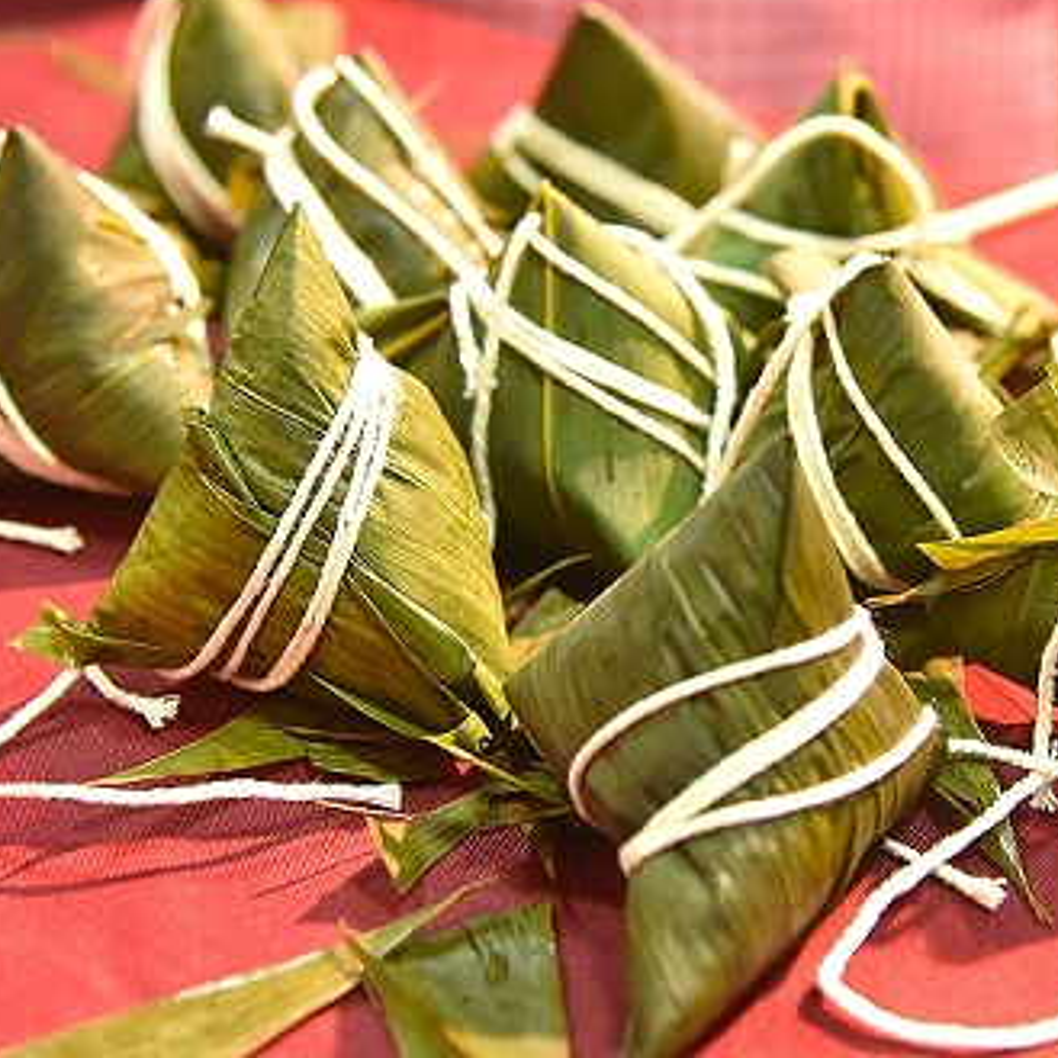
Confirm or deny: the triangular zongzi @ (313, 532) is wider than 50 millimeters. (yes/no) yes
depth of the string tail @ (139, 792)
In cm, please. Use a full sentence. Relative to the camera, the string tail @ (139, 792) sits at a depth of 49.7 centimeters.
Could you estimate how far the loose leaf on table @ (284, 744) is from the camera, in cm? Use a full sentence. Along the camera's viewing axis, the loose leaf on table @ (284, 744) is 50.7 centimeters out.
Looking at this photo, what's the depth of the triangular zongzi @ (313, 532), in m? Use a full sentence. The triangular zongzi @ (313, 532) sits 0.504 meters from the camera.
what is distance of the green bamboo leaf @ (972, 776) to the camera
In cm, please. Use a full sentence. The green bamboo leaf @ (972, 776) is at a depth of 50.0 centimeters.
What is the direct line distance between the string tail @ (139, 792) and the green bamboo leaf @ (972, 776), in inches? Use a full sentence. Measured in 3D, the distance from the string tail @ (139, 792) to the green bamboo leaf @ (972, 776) is 5.2 inches.
